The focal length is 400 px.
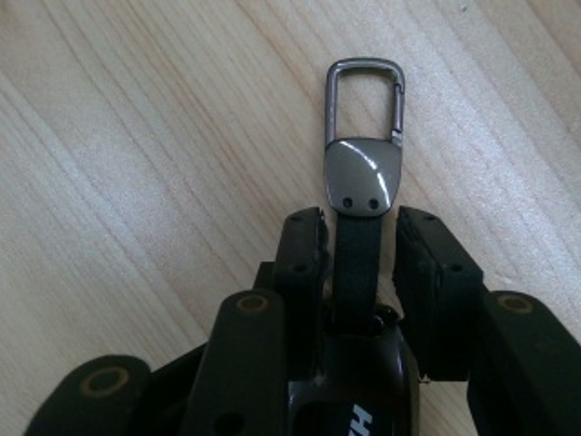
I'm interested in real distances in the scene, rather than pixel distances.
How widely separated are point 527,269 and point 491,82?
0.05 metres

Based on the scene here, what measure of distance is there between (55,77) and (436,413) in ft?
0.50

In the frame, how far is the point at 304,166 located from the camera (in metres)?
0.11

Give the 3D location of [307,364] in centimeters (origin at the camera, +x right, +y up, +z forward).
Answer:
(0.4, -2.8, 7.6)

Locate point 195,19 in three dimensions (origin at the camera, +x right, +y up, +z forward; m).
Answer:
(-0.027, 0.056, 0.114)

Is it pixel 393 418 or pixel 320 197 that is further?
pixel 320 197

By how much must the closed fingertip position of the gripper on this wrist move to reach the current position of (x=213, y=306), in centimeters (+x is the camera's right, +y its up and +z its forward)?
(-4.2, -2.0, 1.1)

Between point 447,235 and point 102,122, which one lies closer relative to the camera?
point 447,235

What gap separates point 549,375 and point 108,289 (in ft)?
0.39

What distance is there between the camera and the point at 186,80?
11.6 centimetres

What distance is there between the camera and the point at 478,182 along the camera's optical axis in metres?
0.11

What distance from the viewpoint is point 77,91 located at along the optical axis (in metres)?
0.12

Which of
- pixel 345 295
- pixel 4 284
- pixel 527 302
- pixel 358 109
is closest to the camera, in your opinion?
pixel 527 302

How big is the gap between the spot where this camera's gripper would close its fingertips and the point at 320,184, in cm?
1.9

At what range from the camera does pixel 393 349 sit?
8.2 cm

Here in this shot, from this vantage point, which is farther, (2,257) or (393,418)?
(2,257)

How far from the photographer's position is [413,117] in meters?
0.11

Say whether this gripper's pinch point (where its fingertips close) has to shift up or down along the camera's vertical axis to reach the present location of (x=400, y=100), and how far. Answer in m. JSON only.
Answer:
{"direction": "up", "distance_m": 0.038}

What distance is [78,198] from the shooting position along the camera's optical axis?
12.5 cm

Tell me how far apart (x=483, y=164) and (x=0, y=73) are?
0.470 feet

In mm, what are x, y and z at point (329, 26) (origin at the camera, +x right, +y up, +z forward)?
(11, 53, 109)

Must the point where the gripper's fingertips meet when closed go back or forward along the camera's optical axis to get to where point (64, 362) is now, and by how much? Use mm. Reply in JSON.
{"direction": "forward", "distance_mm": 20}

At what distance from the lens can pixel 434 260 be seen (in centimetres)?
7.1

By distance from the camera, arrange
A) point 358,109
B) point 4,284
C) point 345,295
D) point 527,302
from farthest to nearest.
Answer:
point 4,284
point 358,109
point 345,295
point 527,302

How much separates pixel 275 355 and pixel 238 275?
0.215ft

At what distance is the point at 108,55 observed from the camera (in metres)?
0.12

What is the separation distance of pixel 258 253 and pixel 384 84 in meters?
0.06
